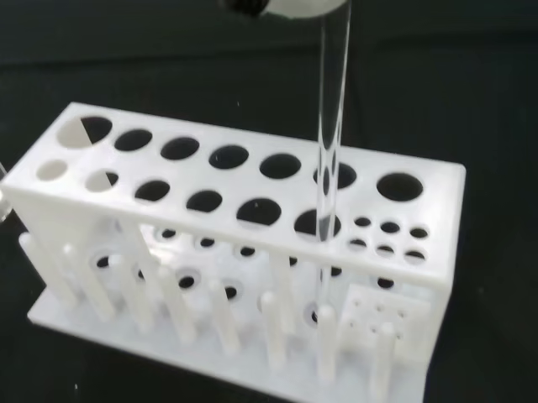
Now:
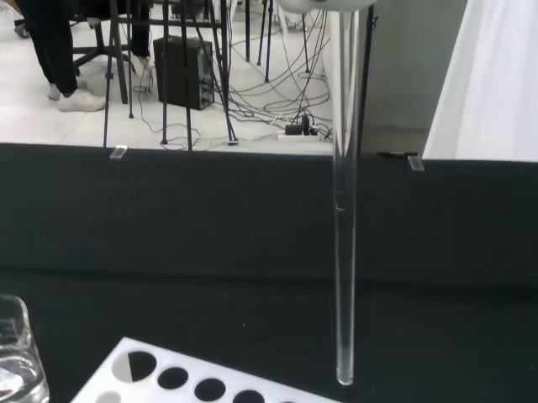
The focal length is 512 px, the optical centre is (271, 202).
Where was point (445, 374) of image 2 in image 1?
[485, 134]
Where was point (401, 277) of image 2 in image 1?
[431, 36]
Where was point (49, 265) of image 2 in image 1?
[8, 61]
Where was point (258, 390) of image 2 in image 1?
[241, 145]
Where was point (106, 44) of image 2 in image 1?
out of view
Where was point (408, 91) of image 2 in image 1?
out of view
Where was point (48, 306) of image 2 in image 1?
[9, 102]
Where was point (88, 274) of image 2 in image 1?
[53, 67]
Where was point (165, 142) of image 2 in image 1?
out of view
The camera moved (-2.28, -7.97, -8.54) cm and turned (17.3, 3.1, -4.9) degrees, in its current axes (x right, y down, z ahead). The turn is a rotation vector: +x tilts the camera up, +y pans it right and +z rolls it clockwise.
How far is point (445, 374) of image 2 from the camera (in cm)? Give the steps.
Match in image 1: (485, 134)
Lens distortion: small
With the camera's turn undone = (485, 134) rotated by (-17.3, -3.1, 4.9) degrees = (453, 307)
Parallax in y = 307 - 374 = -67 px
Pixels from centre = 307 - 202 = 105 px
Depth = (focal length * move down - pixels from centre * move ahead) / parallax = (512 * (-7.97) - 105 * (-8.54)) / (-67) = (-4080.64 - (-896.7)) / (-67) = -3183.94 / (-67) = 47.5 cm
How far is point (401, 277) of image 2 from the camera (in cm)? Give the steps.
Match in image 1: (431, 36)
Lens distortion: small
With the camera's turn undone = (431, 36) rotated by (-17.3, -3.1, 4.9) degrees = (401, 209)
Parallax in y = 209 - 277 = -68 px
Pixels from centre = 209 - 202 = 7 px
Depth = (focal length * move down - pixels from centre * move ahead) / parallax = (512 * (-7.97) - 7 * (-8.54)) / (-68) = (-4080.64 - (-59.78)) / (-68) = -4020.86 / (-68) = 59.1 cm
